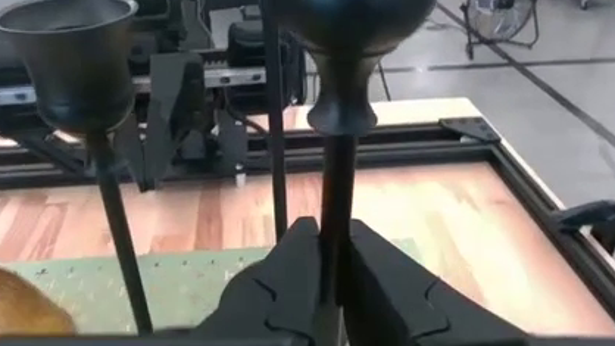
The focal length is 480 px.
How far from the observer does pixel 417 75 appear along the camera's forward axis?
309.0cm

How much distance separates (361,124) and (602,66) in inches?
147.33

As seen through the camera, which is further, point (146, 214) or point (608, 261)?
point (146, 214)

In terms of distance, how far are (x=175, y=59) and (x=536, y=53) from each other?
3.620m

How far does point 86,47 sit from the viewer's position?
105 mm

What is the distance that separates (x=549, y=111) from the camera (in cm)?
268.9

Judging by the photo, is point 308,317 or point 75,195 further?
point 75,195

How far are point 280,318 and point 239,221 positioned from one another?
451mm

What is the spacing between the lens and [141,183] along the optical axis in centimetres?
23.0

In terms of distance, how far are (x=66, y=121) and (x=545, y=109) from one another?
9.705ft

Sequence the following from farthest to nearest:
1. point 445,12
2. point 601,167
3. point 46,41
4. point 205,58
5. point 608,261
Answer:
point 445,12 > point 601,167 > point 608,261 > point 205,58 > point 46,41

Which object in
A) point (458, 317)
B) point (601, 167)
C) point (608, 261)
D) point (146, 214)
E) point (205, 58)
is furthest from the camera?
point (601, 167)

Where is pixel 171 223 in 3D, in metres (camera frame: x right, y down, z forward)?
(-0.145, 0.053, 0.506)

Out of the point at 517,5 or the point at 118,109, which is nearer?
the point at 118,109

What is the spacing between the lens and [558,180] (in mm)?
2158

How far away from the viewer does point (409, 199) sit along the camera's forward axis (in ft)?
1.776

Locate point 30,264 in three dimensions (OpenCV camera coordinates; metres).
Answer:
(-0.157, 0.052, 0.264)

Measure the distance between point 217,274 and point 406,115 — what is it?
502 mm

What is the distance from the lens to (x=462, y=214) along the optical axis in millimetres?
523

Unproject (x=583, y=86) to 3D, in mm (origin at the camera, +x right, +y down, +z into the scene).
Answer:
(1682, -532, 2960)

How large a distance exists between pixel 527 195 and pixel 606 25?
13.544 ft

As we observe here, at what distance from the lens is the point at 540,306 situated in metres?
0.420

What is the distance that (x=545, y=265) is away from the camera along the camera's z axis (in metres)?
0.459
